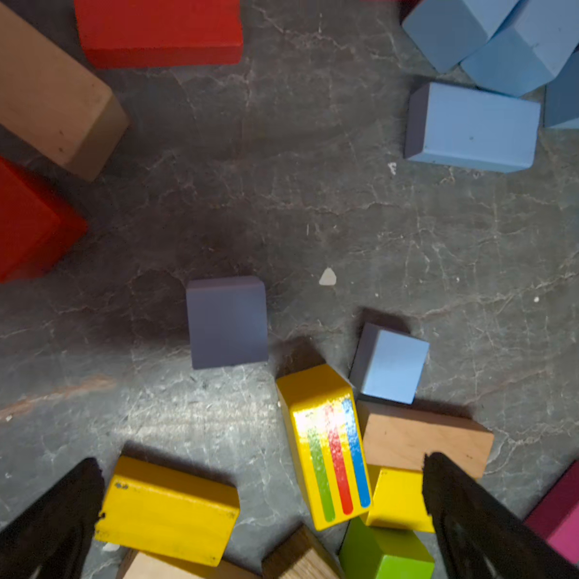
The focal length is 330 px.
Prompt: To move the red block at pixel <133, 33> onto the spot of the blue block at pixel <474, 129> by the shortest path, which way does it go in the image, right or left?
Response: right

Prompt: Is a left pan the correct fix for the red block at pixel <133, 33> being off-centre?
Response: yes

